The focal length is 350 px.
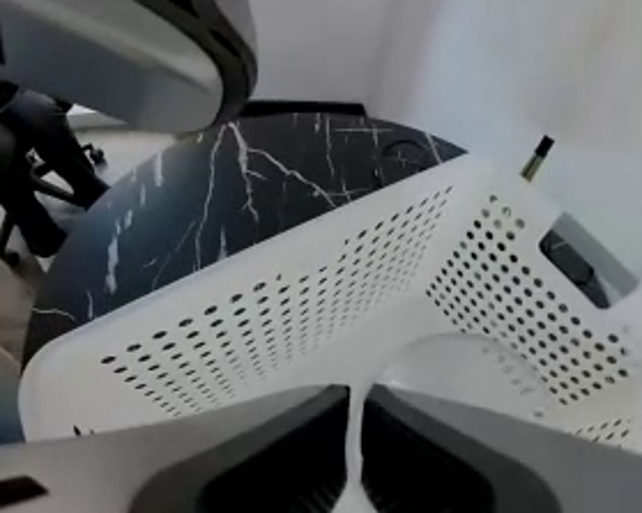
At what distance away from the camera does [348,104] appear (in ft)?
5.924

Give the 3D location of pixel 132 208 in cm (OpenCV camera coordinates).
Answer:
(-27.3, -6.5, 47.6)

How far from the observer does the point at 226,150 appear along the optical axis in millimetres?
547

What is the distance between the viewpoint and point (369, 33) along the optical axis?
149.6 centimetres

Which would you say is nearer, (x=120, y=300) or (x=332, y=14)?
(x=120, y=300)

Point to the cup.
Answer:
(484, 353)

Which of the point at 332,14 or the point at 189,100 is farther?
the point at 332,14

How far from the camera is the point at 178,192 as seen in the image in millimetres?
497

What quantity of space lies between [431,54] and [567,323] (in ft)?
3.559

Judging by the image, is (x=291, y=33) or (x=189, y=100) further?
(x=291, y=33)

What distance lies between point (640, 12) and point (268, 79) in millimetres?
1705

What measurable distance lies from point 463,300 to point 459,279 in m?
0.026

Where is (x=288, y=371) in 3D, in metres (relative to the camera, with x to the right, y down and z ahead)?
(-0.037, 0.128, 0.386)

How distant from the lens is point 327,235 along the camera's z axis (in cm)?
23.6

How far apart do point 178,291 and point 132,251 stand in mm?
301

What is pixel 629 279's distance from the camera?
0.217 meters

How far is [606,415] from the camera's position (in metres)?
0.243

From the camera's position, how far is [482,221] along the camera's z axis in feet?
0.984
